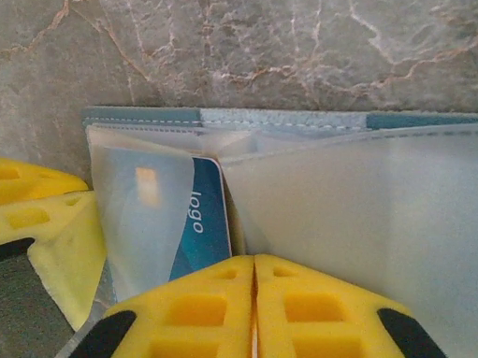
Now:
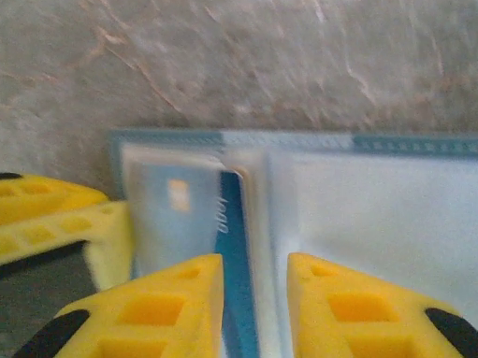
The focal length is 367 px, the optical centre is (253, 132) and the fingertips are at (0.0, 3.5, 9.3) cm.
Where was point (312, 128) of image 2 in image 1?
[305, 98]
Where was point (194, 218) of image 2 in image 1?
[163, 213]
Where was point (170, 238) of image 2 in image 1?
[138, 237]
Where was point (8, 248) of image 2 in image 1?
out of view
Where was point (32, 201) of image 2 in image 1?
out of view
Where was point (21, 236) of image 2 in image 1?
out of view
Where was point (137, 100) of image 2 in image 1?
[106, 70]
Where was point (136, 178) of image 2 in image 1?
[100, 165]
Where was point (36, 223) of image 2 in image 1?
out of view
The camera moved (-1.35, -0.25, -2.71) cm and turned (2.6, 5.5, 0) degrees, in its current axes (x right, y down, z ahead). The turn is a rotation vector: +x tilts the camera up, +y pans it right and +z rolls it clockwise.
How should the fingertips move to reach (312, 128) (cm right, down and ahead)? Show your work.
Same point in image 1: (305, 98)
Lens distortion: small
Corrected for the turn = (305, 98) rotated by (-2.6, -5.5, 0) degrees = (269, 115)
Disparity in x = 269 − 312 = -43 px
Pixels from centre = 269 − 253 = 16 px
Depth = (focal length × move right − pixels from centre × move ahead) / disparity = (367 × (-1.35) − 16 × (-2.71)) / (-43) = (-495.45 − (-43.36)) / (-43) = -452.09 / (-43) = 10.5 cm
Right of the camera = (x − centre x) × depth / focal length = (312 − 253) × 10.5 / 367 = 1.7 cm
Down from the camera = (y − centre y) × depth / focal length = (128 − 132) × 10.5 / 367 = -0.1 cm
Offset = (right, down, depth) − fingertips = (1.7, -0.1, 10.5) − (0.0, 3.5, 9.3) = (1.7, -3.6, 1.2) cm
If I closed now, would that point be between the fingertips? no
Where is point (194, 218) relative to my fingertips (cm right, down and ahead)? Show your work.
Same point in image 1: (163, 213)
Lens distortion: small
Corrected for the turn = (163, 213) rotated by (-2.6, -5.5, 0) degrees = (123, 233)
Disparity in x = 123 − 194 = -71 px
Pixels from centre = 123 − 253 = -130 px
Depth = (focal length × move right − pixels from centre × move ahead) / disparity = (367 × (-1.35) − (-130) × (-2.71)) / (-71) = (-495.45 − 352.3) / (-71) = -847.75 / (-71) = 11.9 cm
Right of the camera = (x − centre x) × depth / focal length = (194 − 253) × 11.9 / 367 = -1.9 cm
Down from the camera = (y − centre y) × depth / focal length = (218 − 132) × 11.9 / 367 = 2.8 cm
Offset = (right, down, depth) − fingertips = (-1.9, 2.8, 11.9) − (0.0, 3.5, 9.3) = (-1.9, -0.7, 2.6) cm
If I closed now, would that point be between the fingertips? no
